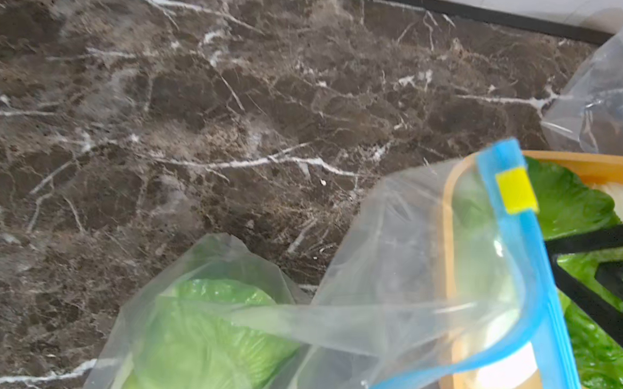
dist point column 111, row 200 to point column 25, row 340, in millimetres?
128 mm

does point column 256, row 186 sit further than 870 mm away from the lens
no

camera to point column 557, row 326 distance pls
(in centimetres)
10.0 cm

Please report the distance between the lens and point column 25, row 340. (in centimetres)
30.8 cm

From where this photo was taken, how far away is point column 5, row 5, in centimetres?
39.3 cm

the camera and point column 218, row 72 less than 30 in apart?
yes

